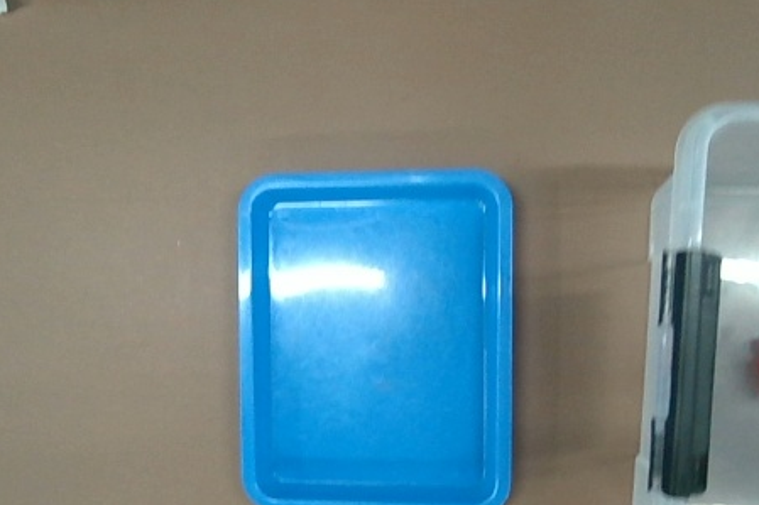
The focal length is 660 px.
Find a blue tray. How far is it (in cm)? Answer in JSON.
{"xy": [377, 274], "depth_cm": 65.4}
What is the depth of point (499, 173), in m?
0.638
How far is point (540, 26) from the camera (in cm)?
62.7
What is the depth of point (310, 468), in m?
0.671
